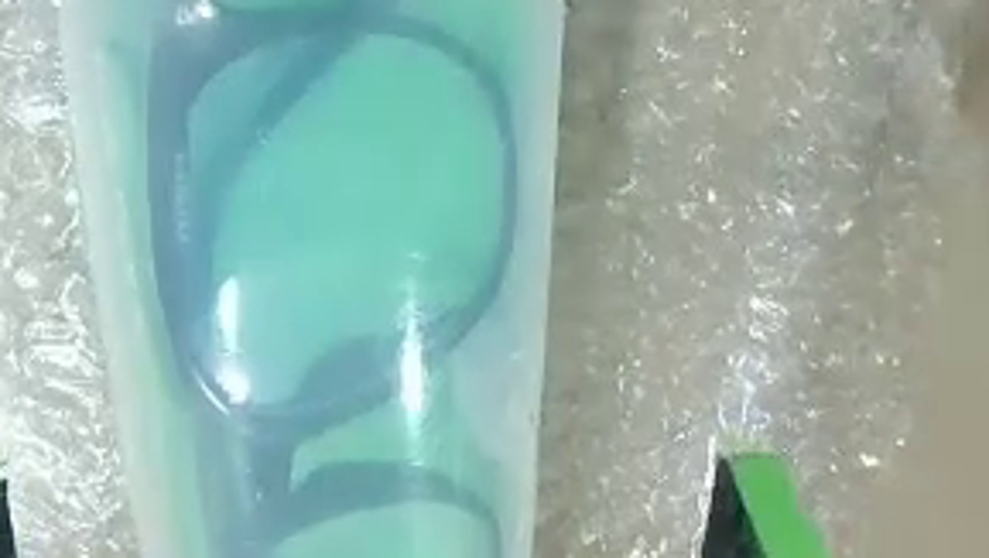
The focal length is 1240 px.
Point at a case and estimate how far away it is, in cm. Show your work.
Location: (319, 316)
Edges: (102, 315), (543, 338)
Size in the image = sqrt((543 - 102)**2 + (338 - 315)**2) = 442 px
Physical size ~ 6.2 cm
Depth = focal length * physical size / size in the image = 1240 * 6.2 / 442 = 17.4 cm
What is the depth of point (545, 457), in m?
0.21
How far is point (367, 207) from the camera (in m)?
0.16
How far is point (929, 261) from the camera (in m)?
0.18
